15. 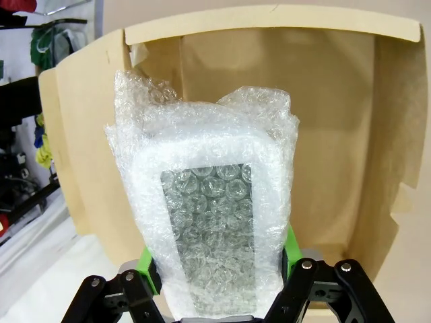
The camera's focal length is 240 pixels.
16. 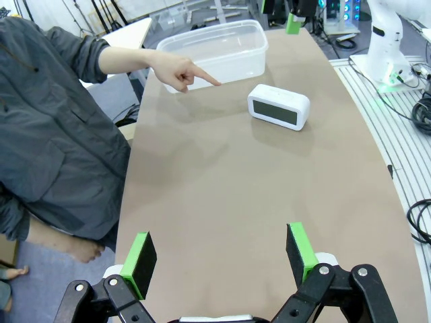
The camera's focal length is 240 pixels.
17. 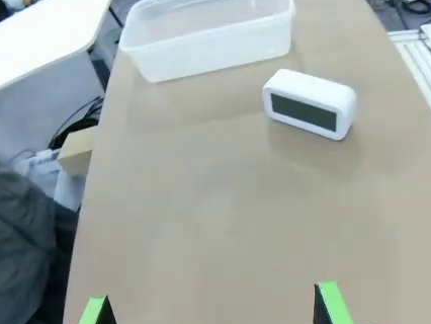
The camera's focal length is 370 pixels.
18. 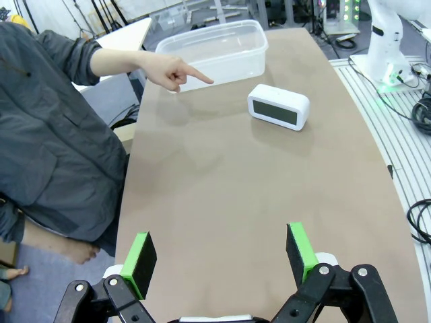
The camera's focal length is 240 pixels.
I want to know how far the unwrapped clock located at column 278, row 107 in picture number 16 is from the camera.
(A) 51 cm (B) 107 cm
(A) 51 cm
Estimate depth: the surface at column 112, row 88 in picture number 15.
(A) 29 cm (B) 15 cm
(B) 15 cm
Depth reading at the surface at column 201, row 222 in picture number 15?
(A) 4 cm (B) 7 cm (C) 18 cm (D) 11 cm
(D) 11 cm
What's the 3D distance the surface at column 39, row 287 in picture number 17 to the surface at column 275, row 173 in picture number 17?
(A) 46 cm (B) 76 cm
(A) 46 cm
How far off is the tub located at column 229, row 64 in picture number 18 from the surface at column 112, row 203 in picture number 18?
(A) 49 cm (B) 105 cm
(A) 49 cm
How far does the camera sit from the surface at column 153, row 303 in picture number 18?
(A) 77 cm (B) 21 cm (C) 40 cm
(C) 40 cm
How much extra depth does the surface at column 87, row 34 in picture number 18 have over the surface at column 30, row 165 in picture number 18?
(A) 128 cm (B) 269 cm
(B) 269 cm
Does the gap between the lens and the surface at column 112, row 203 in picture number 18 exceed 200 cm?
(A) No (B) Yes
(A) No
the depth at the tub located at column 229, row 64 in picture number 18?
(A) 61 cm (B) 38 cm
(A) 61 cm
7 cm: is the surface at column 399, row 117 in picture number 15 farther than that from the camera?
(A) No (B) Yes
(B) Yes
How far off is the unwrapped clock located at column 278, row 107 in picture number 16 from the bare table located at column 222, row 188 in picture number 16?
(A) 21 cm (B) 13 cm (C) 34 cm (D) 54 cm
(A) 21 cm
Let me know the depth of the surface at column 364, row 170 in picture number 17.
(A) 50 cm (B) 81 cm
(A) 50 cm
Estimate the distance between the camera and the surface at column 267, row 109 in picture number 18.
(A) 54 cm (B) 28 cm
(A) 54 cm
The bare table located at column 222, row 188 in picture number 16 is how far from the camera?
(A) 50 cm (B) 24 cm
(A) 50 cm
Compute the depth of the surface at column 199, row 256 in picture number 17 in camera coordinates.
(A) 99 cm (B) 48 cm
(B) 48 cm
